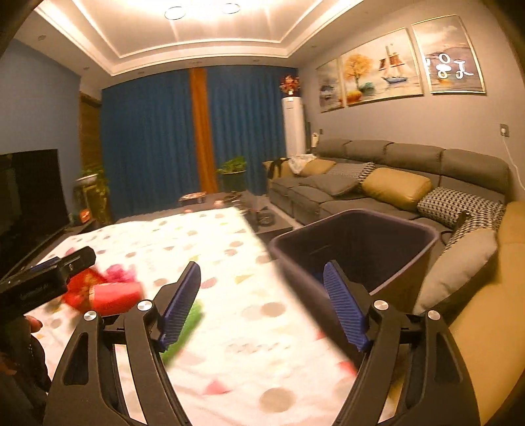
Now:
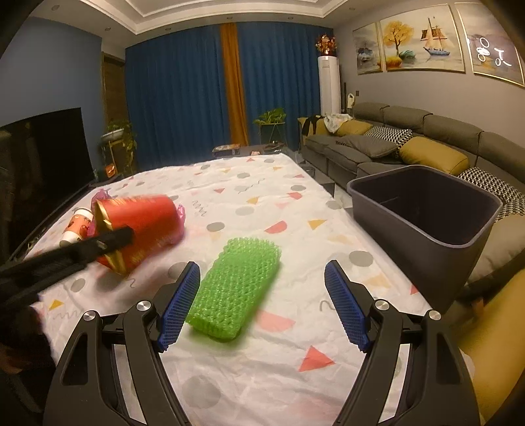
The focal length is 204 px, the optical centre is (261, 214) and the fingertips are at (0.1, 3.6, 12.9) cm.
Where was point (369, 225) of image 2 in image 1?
[286, 279]
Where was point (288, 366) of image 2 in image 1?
[194, 391]
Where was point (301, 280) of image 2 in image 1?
[216, 327]
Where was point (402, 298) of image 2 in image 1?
[303, 344]
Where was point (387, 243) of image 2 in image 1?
[303, 294]
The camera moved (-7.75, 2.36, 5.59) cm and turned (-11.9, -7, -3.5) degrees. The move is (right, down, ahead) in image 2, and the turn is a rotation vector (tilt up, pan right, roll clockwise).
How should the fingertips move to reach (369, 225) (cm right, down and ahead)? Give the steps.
In image 1: (286, 279)
Lens distortion: too large to triangulate
Depth by eye ≈ 25.5 cm
Right of the camera ≈ 15.0 cm
Down from the camera ≈ 1.5 cm
Offset = (right, down, depth) − fingertips = (15.0, 1.5, 25.5) − (0.1, 3.6, 12.9) = (14.9, -2.1, 12.6) cm
If I closed now, would that point be between the fingertips? no
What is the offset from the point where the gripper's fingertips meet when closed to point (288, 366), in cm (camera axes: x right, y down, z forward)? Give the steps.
In image 1: (194, 391)
Lens distortion: too large to triangulate
Depth by eye ≈ 12.3 cm
Right of the camera ≈ 2.1 cm
Down from the camera ≈ 11.7 cm
Offset = (right, down, depth) − fingertips = (2.1, 11.7, 12.3) − (0.1, 3.6, 12.9) = (2.0, 8.1, -0.6) cm
If I closed now, would that point be between the fingertips? no
